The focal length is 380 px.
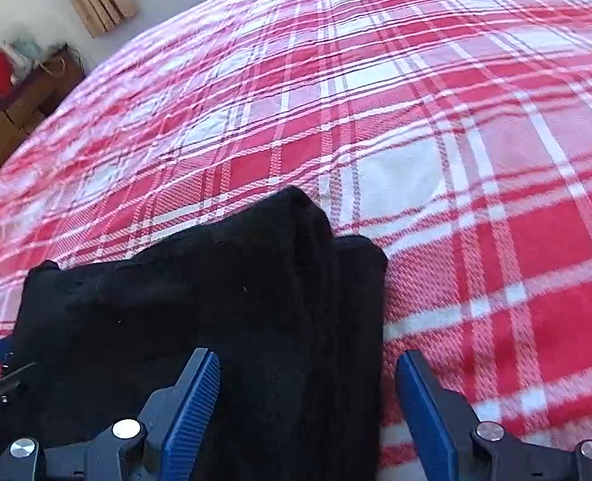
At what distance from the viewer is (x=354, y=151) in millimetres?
216

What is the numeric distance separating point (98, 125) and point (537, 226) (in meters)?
0.653

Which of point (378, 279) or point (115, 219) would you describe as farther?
point (115, 219)

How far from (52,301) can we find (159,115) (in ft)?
1.055

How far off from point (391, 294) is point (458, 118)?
0.377 feet

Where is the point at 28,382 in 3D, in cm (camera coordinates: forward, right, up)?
(18.1, -17.0, -8.7)

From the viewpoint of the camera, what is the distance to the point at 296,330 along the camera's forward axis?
0.129 m

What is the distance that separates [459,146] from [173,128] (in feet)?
1.068

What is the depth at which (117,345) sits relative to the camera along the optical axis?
0.164 metres

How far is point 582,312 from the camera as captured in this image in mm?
94

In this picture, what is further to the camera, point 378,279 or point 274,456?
point 378,279

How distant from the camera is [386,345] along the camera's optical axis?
0.132m

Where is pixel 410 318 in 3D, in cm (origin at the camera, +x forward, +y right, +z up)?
(13.3, 4.2, -2.9)

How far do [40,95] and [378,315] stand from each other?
2599mm

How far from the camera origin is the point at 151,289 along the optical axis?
0.166 meters

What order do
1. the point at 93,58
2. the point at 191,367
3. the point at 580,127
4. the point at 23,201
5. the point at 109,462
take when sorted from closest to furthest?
the point at 109,462 → the point at 191,367 → the point at 580,127 → the point at 23,201 → the point at 93,58

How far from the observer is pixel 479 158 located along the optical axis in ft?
0.540

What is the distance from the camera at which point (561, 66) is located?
0.649 feet

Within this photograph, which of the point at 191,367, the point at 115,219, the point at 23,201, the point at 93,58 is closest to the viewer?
the point at 191,367

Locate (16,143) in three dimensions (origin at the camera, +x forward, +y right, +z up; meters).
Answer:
(1.671, -1.605, 0.577)

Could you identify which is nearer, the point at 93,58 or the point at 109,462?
the point at 109,462

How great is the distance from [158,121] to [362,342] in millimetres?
414

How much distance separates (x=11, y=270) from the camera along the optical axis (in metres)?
0.370
